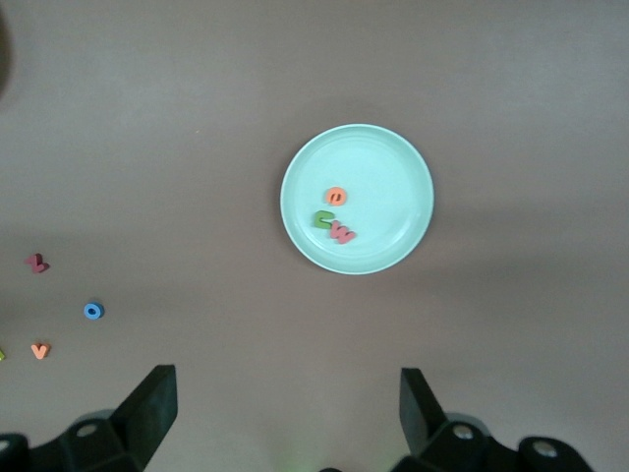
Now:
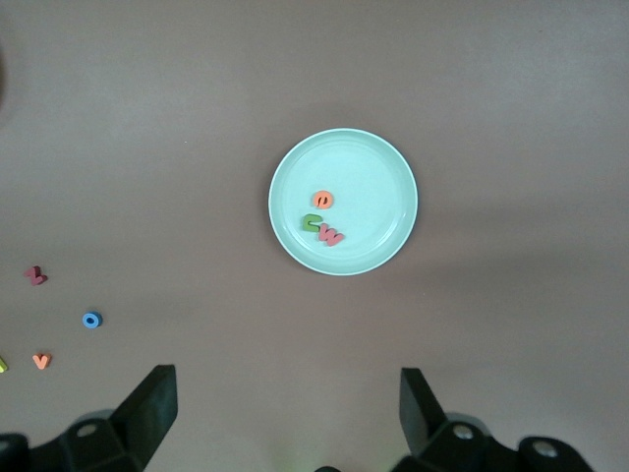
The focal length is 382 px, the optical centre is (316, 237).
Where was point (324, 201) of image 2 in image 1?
[337, 197]
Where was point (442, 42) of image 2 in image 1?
[465, 40]
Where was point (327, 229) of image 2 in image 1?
[339, 227]
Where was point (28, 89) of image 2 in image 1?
[36, 71]
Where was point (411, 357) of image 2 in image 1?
[415, 358]
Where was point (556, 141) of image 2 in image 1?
[575, 145]
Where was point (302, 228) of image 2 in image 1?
[313, 225]
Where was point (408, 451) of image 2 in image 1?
on the gripper
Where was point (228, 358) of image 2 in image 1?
[232, 354]
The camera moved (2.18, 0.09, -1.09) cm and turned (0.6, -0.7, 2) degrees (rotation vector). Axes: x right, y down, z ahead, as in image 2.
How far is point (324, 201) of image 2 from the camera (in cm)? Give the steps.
In image 1: (337, 197)
Lens distortion: small
Corrected for the turn = (337, 197) rotated by (-0.6, 0.7, -2) degrees = (340, 200)
Shift in x = 340 − 324 = 16 px
Pixels from centre = 340 − 316 = 24 px
Depth = (focal length × move right − pixels from centre × move ahead) ÷ shift = (382 × 2.18 − 24 × (-1.09)) ÷ 16 = (832.76 − (-26.16)) ÷ 16 = 858.92 ÷ 16 = 53.7 cm
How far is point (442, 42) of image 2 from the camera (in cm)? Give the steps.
In image 1: (465, 40)
Lens distortion: small
Corrected for the turn = (465, 40) rotated by (-0.6, 0.7, -2) degrees = (463, 39)
Shift in x = 463 − 442 = 21 px
Pixels from centre = 463 − 316 = 147 px
Depth = (focal length × move right − pixels from centre × move ahead) ÷ shift = (382 × 2.18 − 147 × (-1.09)) ÷ 21 = (832.76 − (-160.23)) ÷ 21 = 992.99 ÷ 21 = 47.3 cm
